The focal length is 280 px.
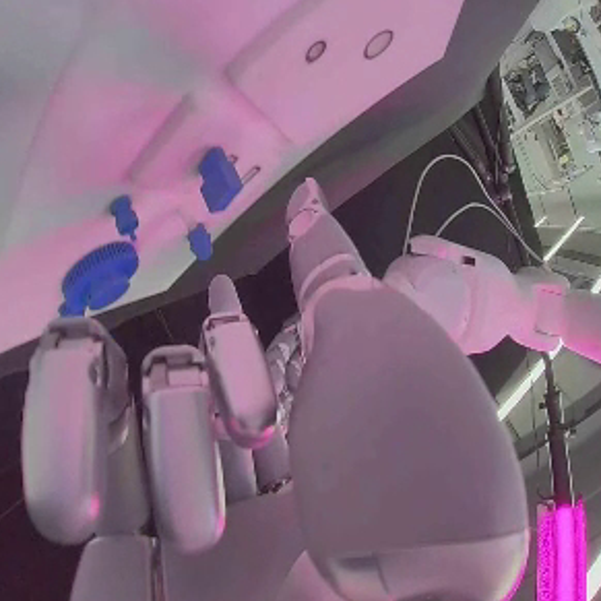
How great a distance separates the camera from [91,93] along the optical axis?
75 millimetres

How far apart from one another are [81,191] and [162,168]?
0.044 meters

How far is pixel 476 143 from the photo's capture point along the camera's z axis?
623 mm

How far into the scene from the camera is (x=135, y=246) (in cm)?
20.0

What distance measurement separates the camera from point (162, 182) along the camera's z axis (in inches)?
5.83

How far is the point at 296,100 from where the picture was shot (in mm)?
160

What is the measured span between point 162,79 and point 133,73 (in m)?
0.014

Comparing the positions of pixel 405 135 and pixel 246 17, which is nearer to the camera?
pixel 246 17

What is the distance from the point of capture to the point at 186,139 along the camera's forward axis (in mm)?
133

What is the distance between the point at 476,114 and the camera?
2.006 ft

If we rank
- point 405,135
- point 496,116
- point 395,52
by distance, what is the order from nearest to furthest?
point 395,52 → point 405,135 → point 496,116

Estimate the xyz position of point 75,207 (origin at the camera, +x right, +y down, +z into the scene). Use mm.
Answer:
(-117, -41, 116)

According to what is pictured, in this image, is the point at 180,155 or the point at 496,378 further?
the point at 496,378

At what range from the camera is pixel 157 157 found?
129mm

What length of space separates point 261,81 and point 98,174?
8.9 centimetres

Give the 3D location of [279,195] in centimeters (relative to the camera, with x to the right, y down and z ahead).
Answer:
(-2.5, -10.5, 33.8)

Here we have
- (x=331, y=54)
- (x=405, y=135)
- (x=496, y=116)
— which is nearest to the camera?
(x=331, y=54)

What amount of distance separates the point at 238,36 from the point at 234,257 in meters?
0.388

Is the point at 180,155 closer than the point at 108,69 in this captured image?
No

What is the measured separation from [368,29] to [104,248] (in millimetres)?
199

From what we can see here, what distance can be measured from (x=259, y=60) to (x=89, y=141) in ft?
0.263

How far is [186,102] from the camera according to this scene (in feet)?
0.374

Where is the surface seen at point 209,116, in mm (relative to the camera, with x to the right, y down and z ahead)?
(-47, -78, 131)
